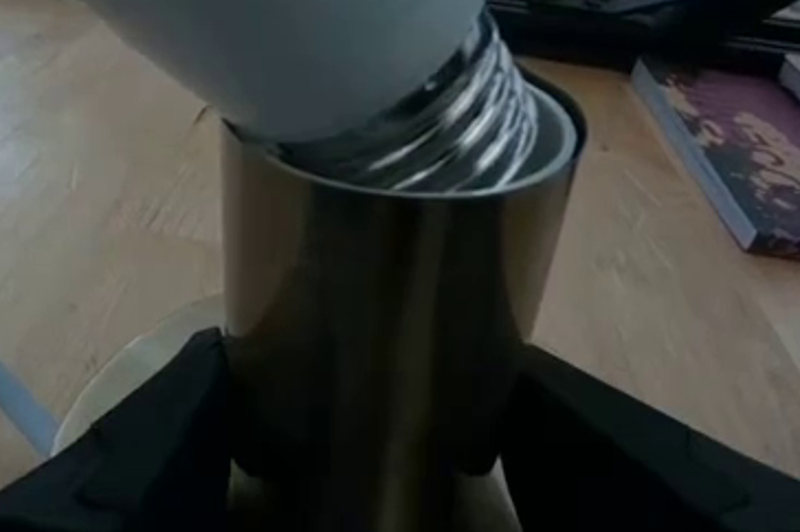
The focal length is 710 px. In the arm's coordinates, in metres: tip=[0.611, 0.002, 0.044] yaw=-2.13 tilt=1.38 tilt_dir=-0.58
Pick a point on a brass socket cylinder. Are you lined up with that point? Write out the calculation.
Brass socket cylinder: pixel (385, 284)
Where the gripper would land if it went straight down: (337, 510)
Error right in the image ≈ -0.006 m, after correcting for the viewing angle (in raw pixels, the point is right of the landing spot)
Error up in the image ≈ -0.028 m, after correcting for the viewing angle (in raw pixels, the point is above the landing spot)
Image right, in the arm's axes = (cos(yaw), sin(yaw)) = (cos(-2.13), sin(-2.13)) = (-0.531, -0.848)
Image up, in the arm's axes = (-sin(yaw), cos(yaw)) = (0.848, -0.531)
Move = error right × image right + error up × image up = -0.006 × (-0.531, -0.848) + (-0.028) × (0.848, -0.531) = (-0.021, 0.020) m
Goal = tip + move = (0.611, 0.002) + (-0.021, 0.020) = (0.590, 0.022) m
Distance to move = √((-0.021)² + 0.020²) = 0.029 m
Lined up (within 0.02 m)? 0.029 ≥ 0.02, so no
